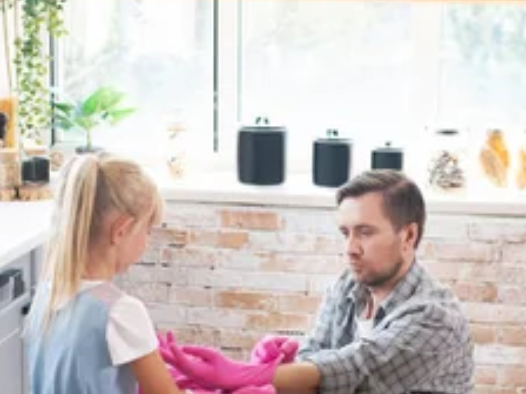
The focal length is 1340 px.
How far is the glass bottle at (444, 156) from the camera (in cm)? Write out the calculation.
Edge pixels: (446, 128), (446, 192)
Real span ≈ 20.2 cm
Span in the image = 192 - 128 = 64 px
Distance = focal length · real span / span in the image = 1340 · 20.2 / 64 = 422.9 cm
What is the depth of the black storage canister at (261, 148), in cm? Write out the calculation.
Edge pixels: (261, 117), (261, 187)
Real span ≈ 22.4 cm
Span in the image = 187 - 117 = 70 px
Distance = focal length · real span / span in the image = 1340 · 22.4 / 70 = 428.8 cm
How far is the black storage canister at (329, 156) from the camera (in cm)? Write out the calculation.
Edge pixels: (331, 129), (331, 189)
Real span ≈ 18.9 cm
Span in the image = 189 - 129 = 60 px
Distance = focal length · real span / span in the image = 1340 · 18.9 / 60 = 422.1 cm
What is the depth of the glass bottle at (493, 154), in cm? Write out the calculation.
Edge pixels: (496, 129), (496, 187)
Real span ≈ 18.4 cm
Span in the image = 187 - 129 = 58 px
Distance = focal length · real span / span in the image = 1340 · 18.4 / 58 = 425.1 cm
